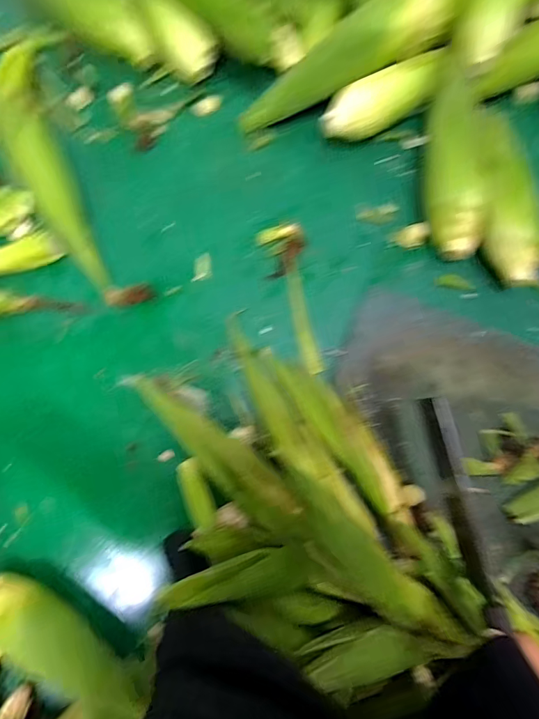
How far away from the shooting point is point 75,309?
54.6cm

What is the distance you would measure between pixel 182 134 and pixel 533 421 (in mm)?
629

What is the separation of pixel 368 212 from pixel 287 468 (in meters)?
0.370

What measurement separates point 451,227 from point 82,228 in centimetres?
49.8

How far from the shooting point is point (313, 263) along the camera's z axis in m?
0.569

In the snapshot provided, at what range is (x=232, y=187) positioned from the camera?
58.6 cm

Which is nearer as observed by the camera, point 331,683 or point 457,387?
point 331,683

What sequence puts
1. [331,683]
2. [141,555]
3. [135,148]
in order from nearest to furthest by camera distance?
[331,683] < [141,555] < [135,148]

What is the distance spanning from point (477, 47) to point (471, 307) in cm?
33.7

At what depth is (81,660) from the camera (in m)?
0.448

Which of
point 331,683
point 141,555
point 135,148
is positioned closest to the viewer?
point 331,683

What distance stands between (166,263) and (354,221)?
270 millimetres

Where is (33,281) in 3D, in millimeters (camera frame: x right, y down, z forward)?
(-320, -106, 547)

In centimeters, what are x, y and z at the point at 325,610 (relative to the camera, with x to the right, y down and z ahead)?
(6.0, 26.7, 42.9)

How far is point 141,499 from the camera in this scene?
0.534 metres

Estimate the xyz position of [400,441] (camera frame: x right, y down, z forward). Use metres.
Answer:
(0.162, 0.101, 0.496)

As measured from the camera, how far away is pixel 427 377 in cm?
52.6

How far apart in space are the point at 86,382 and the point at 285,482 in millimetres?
296

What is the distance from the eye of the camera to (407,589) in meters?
0.410

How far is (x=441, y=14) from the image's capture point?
1.723 ft

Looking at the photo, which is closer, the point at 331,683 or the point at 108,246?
the point at 331,683

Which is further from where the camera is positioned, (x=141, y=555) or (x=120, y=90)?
(x=120, y=90)

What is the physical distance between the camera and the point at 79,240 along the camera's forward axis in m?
0.546
